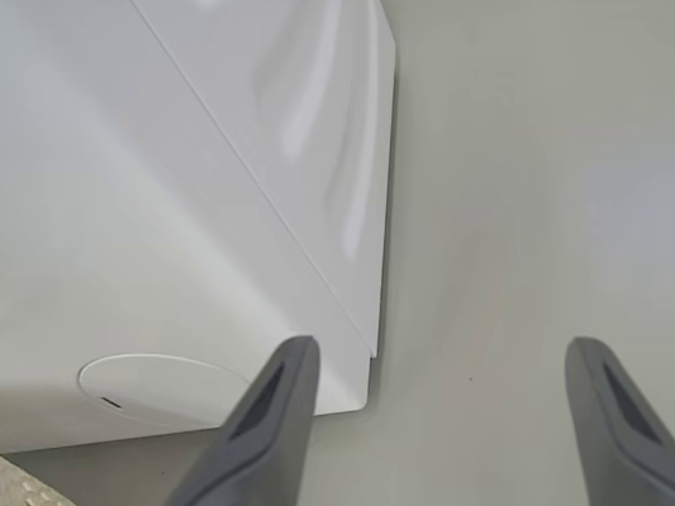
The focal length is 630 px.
Tell me how far it is between the spot at pixel 666,315 and the spot at pixel 569,115. Measure in inches. 8.2
Tell me how far it is between the spot at pixel 75,133 and the spot at pixel 186,259. Measure in inches. 2.9
Tell me how far it is between the spot at pixel 414,72 and the spot at pixel 191,382. Measure in inches. 15.5
Estimate depth: the spot at pixel 414,72. Measure in inches. 24.7
Say whether the spot at pixel 569,115 is located less than 50 inches from the camera that shot this. Yes or no? Yes.
Find the depth of the spot at pixel 75,133. Measure in inches. 9.0
the depth at the spot at pixel 666,315? Measure in inches. 14.3
